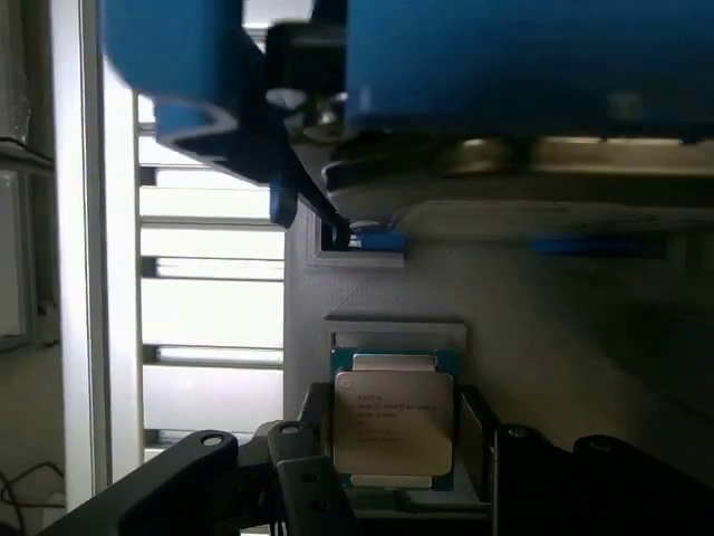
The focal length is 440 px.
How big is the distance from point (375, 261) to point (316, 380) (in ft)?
0.221

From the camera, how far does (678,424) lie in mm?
184

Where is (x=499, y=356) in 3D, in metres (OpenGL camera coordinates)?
(0.060, -0.035, -0.185)

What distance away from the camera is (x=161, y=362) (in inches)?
7.90

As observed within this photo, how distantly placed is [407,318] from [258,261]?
70 mm

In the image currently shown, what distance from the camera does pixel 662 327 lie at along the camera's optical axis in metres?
0.160

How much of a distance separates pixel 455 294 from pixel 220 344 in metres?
0.106

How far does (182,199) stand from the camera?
0.631 ft

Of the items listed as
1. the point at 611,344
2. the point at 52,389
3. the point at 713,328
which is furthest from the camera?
the point at 52,389

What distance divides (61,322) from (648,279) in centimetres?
25.5

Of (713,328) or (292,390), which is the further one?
(292,390)

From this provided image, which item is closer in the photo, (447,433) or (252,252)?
(447,433)

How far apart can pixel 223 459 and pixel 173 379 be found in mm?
115

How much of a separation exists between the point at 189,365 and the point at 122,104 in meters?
0.119

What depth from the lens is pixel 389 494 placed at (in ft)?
0.613

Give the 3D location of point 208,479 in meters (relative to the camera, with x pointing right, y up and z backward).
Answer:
(-0.032, -0.044, -0.094)

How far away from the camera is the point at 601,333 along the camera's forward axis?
0.183 meters

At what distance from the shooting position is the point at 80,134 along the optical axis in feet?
0.619

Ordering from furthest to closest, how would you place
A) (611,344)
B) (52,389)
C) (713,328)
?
1. (52,389)
2. (611,344)
3. (713,328)

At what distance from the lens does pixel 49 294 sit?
1.019 metres

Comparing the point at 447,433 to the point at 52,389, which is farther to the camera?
the point at 52,389

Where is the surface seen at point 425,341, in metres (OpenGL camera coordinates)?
(0.028, -0.027, -0.176)

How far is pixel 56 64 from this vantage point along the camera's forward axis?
18.6 cm
